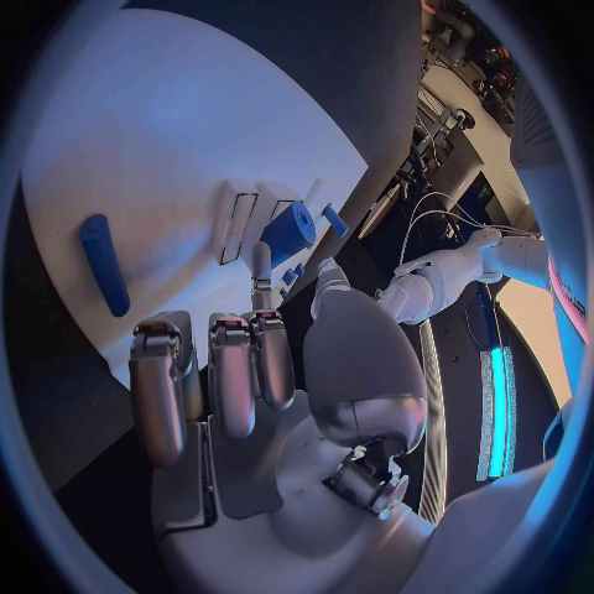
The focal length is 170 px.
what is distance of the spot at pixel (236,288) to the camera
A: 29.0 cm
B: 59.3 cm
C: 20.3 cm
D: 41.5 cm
C
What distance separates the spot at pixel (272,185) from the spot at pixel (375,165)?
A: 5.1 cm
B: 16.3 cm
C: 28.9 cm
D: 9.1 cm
C
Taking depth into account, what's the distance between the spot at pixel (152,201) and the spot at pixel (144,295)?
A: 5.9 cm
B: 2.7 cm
A
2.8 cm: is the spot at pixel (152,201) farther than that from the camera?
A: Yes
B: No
A
